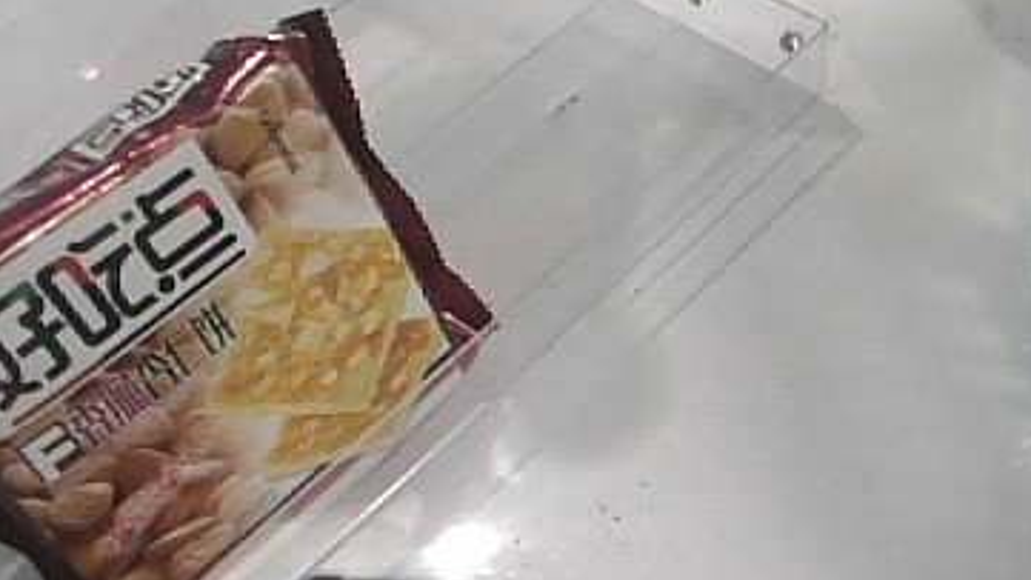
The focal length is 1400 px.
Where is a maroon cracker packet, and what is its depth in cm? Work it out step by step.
Pixel: (207, 310)
Edges: (47, 161), (293, 494)
Size in pixels = √((293 − 47)² + (494 − 161)²) = 414 px
True size ≈ 11.1 cm
Distance = focal length × true size / size in pixels = 1400 × 11.1 / 414 = 37.5 cm
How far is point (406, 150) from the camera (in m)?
0.52
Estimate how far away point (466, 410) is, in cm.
44.4
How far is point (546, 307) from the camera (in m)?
0.47
